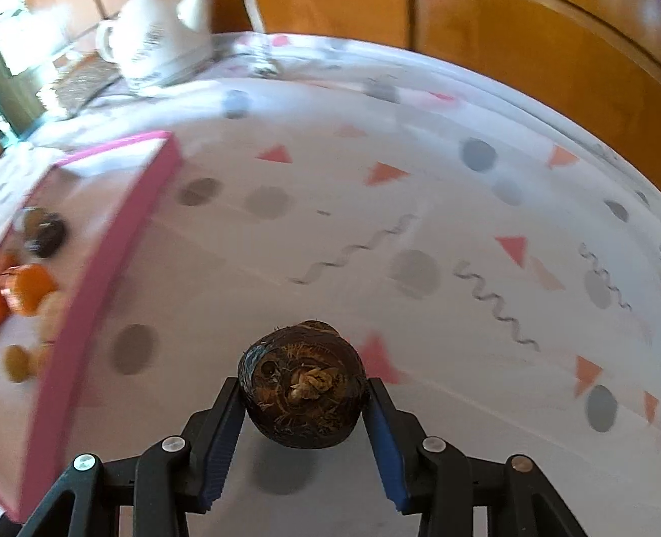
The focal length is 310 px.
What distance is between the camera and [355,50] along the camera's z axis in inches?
12.47

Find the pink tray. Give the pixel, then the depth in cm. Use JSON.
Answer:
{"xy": [107, 263], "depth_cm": 15.9}

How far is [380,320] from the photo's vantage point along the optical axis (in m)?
0.158

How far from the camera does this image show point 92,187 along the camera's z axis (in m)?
0.233

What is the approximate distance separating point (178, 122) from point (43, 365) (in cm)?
26.8

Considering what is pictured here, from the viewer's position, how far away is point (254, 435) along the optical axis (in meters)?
0.125

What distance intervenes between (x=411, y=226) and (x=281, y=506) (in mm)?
172

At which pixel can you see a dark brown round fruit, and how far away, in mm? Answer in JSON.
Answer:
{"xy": [304, 386], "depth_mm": 96}

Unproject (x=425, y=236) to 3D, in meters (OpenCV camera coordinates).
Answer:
(0.060, -0.021, 0.188)

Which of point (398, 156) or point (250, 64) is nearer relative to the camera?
point (398, 156)

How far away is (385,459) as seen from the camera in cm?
7.6

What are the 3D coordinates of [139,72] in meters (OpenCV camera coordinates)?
(-0.265, -0.299, 0.322)

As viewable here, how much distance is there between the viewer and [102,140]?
0.969 ft

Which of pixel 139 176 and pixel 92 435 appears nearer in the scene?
pixel 92 435

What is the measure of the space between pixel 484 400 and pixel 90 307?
0.227 meters

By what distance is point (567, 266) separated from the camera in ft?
0.574

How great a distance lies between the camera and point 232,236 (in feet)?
0.614

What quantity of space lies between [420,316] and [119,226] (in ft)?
0.630

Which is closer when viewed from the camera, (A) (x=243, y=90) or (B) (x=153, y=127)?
(A) (x=243, y=90)
